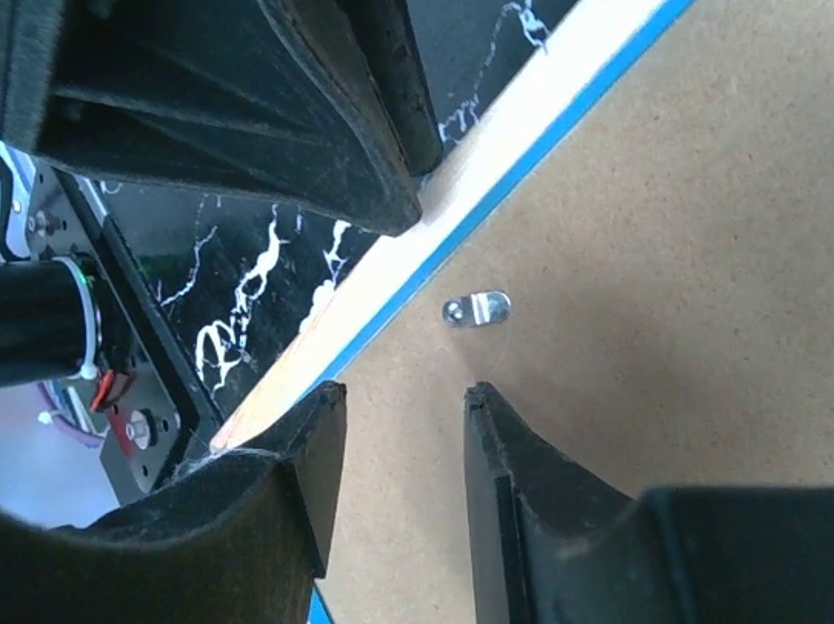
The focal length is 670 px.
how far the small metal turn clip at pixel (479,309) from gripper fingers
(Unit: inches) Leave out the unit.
1.3

